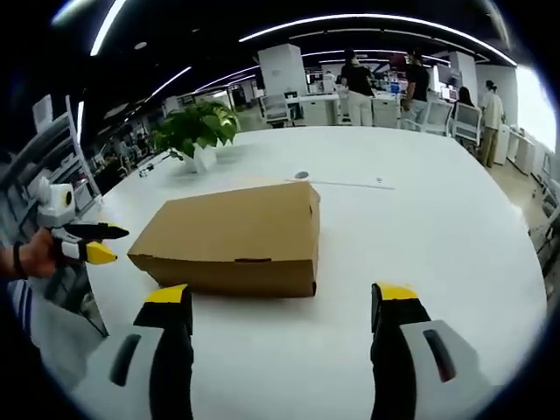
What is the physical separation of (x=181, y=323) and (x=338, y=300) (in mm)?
205

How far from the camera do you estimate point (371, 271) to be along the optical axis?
0.233m

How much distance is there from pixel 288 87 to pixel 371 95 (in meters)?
3.426

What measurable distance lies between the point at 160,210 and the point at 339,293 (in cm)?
35.2

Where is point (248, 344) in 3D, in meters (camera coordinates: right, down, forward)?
(-0.040, 0.173, 0.182)

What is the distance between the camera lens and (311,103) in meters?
2.667

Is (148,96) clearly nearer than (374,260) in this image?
No

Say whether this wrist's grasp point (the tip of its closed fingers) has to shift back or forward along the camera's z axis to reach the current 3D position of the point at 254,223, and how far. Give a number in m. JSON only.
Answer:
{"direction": "forward", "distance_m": 0.099}

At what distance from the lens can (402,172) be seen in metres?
0.420

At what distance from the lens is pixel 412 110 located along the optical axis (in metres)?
1.631

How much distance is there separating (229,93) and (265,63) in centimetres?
160.3

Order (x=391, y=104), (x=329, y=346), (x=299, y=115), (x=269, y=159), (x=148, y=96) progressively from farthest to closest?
(x=148, y=96) → (x=299, y=115) → (x=391, y=104) → (x=269, y=159) → (x=329, y=346)

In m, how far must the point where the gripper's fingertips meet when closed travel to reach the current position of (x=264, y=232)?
0.090

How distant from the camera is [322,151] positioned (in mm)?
618

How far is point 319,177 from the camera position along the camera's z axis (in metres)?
0.477

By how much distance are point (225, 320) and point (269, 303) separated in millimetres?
68

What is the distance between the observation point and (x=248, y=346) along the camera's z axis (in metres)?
0.180

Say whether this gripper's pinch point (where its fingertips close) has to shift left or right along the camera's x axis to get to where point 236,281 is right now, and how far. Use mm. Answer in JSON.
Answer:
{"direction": "left", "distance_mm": 66}

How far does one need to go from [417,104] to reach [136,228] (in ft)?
9.117

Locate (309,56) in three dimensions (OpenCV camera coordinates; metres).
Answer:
(0.943, -4.993, 4.579)

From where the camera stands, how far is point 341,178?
455mm

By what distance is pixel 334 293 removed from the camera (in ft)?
0.728

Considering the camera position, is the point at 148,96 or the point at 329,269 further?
the point at 148,96

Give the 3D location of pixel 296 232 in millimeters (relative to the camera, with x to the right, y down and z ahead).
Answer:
(17, 28, 199)

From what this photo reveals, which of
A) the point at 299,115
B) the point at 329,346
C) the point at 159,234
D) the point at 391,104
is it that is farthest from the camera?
the point at 299,115

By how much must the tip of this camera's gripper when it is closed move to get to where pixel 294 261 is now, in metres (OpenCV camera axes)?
(0.002, -0.003, 0.042)

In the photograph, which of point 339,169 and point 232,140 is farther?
point 232,140
